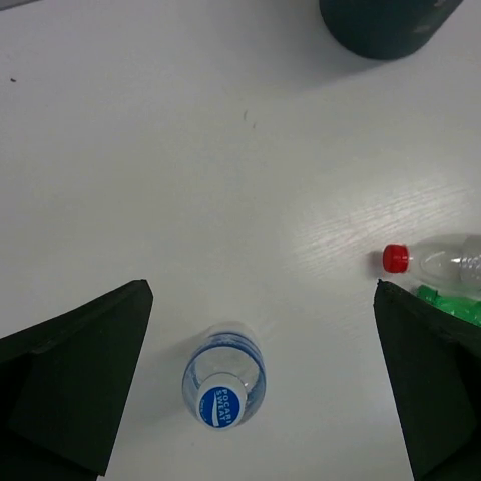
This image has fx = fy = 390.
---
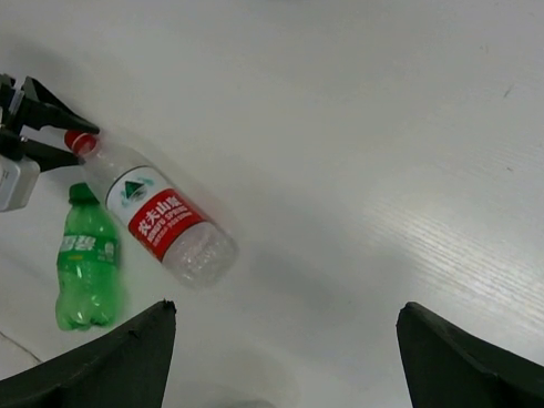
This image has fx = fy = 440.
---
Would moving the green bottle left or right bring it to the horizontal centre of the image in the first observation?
left
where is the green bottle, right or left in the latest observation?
left
